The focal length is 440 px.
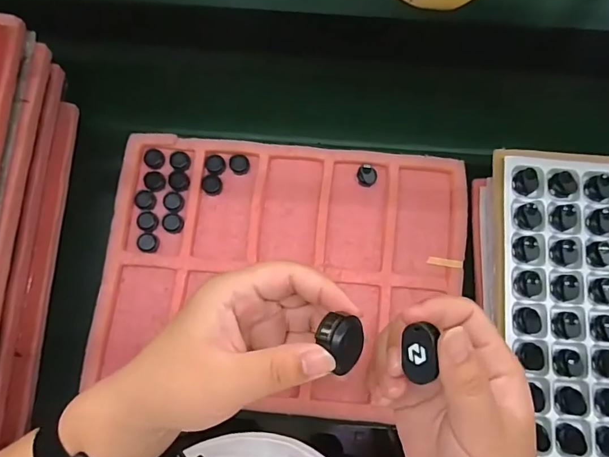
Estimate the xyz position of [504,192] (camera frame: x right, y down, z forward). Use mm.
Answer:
(248, -44, 551)

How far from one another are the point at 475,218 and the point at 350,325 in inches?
19.11

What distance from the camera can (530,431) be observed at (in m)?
0.219

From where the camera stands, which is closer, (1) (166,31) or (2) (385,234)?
(2) (385,234)

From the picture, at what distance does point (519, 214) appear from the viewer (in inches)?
21.38

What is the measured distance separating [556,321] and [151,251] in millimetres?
530

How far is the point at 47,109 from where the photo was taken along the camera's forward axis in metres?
0.582

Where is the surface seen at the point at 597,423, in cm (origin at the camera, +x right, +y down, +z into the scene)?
(32.9, 21.9, 49.1)

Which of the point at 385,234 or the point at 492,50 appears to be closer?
the point at 385,234

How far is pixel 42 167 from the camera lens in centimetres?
58.4

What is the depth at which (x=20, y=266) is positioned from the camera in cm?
55.0

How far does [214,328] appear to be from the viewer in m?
0.218

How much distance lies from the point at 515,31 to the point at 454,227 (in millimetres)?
330

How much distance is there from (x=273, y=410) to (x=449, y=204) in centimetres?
38.0

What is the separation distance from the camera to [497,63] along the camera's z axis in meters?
0.719

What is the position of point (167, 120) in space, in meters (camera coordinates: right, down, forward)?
(-0.316, -0.248, 1.027)

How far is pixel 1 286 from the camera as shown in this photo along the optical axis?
518 millimetres

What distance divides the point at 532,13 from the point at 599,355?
0.756m

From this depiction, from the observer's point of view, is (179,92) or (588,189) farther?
(179,92)

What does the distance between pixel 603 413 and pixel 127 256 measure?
2.057 feet

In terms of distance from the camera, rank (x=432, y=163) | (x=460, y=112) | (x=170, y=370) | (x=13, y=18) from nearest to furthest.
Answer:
(x=170, y=370) < (x=13, y=18) < (x=432, y=163) < (x=460, y=112)

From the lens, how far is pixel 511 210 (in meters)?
0.545

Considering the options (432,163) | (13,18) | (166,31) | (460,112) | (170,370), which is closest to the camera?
(170,370)
